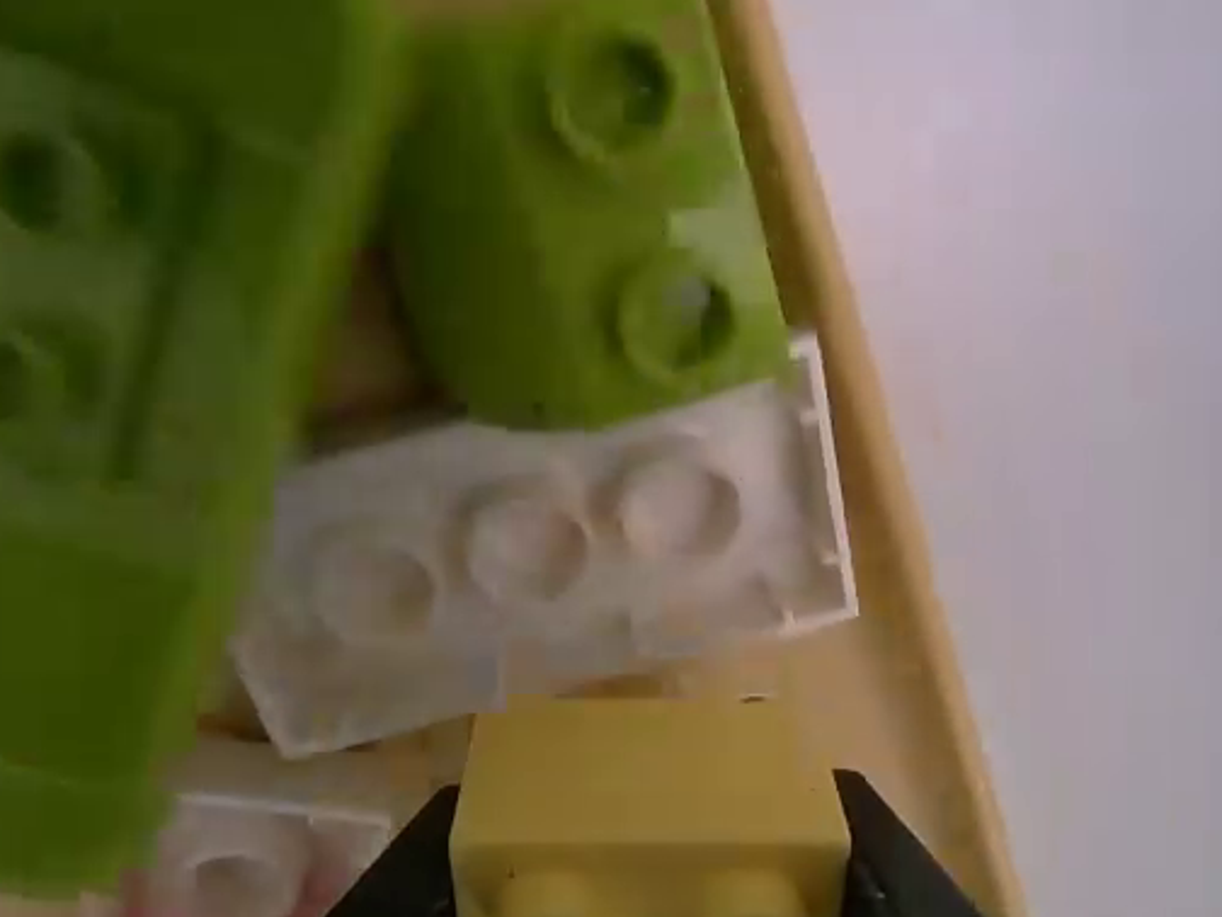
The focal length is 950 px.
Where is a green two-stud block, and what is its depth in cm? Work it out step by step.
Position in the image: (612, 190)
Edges: (511, 2), (625, 419)
Apparent size = sqrt((625 - 511)**2 + (419 - 2)**2) = 432 px
True size ~ 3.1 cm
Distance from the camera = focal length * true size / apparent size = 950 * 3.1 / 432 = 6.8 cm
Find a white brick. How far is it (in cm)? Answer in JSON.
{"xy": [539, 534], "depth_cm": 9.8}
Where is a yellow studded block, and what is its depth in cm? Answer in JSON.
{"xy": [648, 799], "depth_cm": 7.9}
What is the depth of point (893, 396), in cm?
11.3
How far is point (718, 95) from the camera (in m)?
0.069
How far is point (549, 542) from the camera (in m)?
0.099
